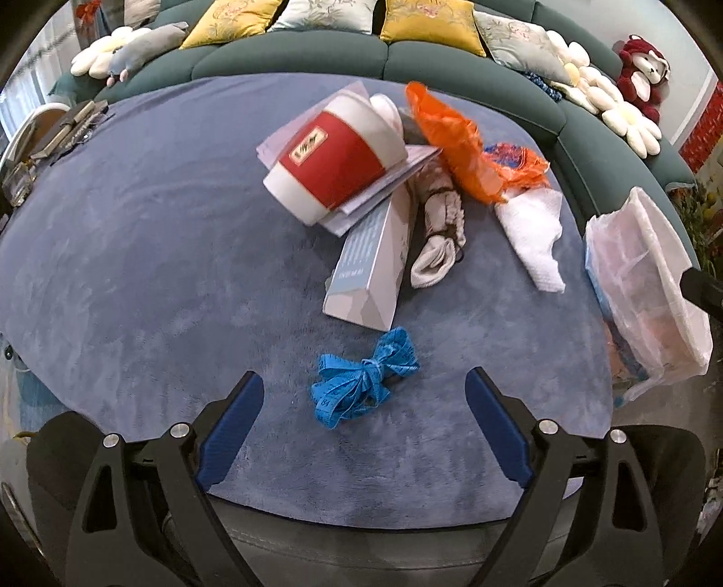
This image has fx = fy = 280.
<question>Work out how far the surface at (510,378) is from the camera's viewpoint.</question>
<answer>~186 millimetres.</answer>
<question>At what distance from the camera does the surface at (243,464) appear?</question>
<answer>~142 millimetres.</answer>
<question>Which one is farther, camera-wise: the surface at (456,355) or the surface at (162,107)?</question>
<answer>The surface at (162,107).</answer>
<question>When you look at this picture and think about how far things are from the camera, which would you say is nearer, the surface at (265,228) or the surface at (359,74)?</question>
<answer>The surface at (265,228).</answer>
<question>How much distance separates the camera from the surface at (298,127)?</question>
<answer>~181 millimetres.</answer>
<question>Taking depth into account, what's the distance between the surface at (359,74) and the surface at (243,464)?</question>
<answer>~1002 millimetres.</answer>
